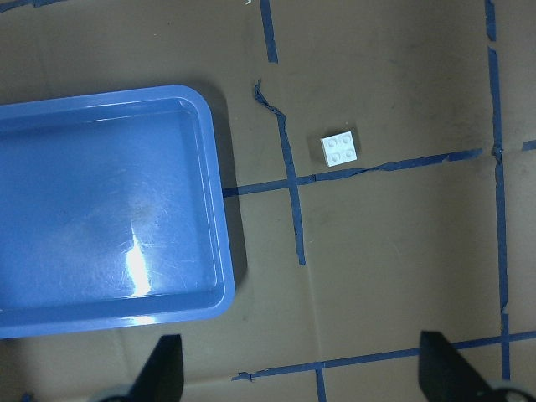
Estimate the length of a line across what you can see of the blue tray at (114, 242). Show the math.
Actual size ≈ 26.5 cm
Edges: (96, 94), (118, 327)
Size in the image = sqrt((118 - 96)^2 + (327 - 94)^2) = 234 px
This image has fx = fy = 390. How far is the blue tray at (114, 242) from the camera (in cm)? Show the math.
Distance from the camera = focal length * actual size / size in the image = 390 * 26.5 / 234 = 44.2 cm
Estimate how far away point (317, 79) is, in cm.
42.8
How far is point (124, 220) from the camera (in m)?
0.459
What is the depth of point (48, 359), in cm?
49.8
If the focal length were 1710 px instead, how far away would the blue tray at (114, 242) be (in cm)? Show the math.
Distance from the camera = focal length * actual size / size in the image = 1710 * 26.5 / 234 = 193.7 cm
